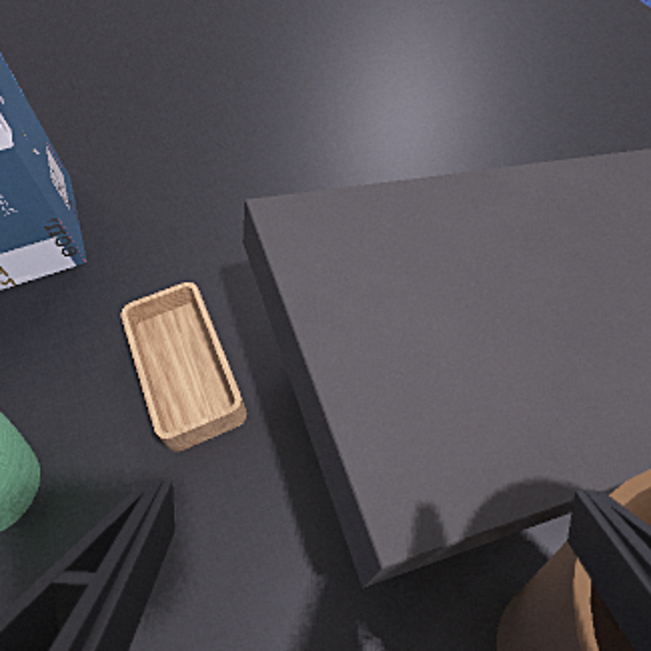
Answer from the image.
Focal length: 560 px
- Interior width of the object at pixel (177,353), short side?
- Approximately 3.2 cm.
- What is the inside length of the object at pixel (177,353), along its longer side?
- Approximately 6.8 cm.
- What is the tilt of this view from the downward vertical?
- Approximately 31°.
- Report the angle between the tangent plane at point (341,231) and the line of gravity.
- Approximately 78°.
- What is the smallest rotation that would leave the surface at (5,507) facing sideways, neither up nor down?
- Approximately 8°.
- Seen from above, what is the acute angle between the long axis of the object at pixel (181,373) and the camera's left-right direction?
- Approximately 66°.
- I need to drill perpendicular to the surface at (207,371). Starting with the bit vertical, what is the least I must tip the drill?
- Approximately 0°.
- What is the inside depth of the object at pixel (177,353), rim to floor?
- Approximately 1.3 cm.
